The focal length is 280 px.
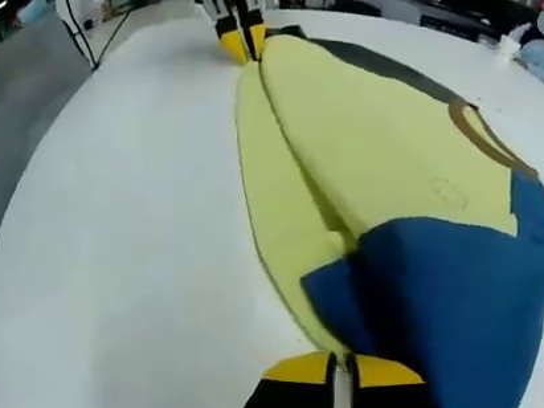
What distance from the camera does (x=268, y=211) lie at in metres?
0.168

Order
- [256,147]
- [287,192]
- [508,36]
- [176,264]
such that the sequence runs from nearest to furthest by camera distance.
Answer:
1. [176,264]
2. [287,192]
3. [256,147]
4. [508,36]

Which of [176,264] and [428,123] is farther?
[428,123]

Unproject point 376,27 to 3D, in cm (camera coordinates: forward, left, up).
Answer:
(52.2, -21.1, 41.4)

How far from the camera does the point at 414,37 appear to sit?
499mm

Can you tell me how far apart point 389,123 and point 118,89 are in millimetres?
325

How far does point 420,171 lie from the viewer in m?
0.184

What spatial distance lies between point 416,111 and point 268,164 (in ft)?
0.547

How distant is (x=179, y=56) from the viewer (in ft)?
1.185

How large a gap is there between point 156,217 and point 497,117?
0.405 metres

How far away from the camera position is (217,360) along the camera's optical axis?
115mm

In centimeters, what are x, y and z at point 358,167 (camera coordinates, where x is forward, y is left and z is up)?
(18.2, -5.7, 2.5)

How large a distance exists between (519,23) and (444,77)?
6.982ft

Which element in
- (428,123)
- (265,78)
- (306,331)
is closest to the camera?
(306,331)

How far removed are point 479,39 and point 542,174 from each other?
7.397 feet

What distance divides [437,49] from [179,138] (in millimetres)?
552

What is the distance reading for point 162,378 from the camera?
10.9 centimetres

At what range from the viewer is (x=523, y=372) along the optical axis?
81mm

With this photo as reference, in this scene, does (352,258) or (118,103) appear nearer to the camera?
(352,258)

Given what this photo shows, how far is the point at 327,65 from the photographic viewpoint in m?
0.296

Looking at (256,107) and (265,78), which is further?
(265,78)

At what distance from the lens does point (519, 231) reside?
0.489ft

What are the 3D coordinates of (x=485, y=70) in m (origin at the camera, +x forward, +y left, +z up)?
(0.422, -0.428, 0.303)
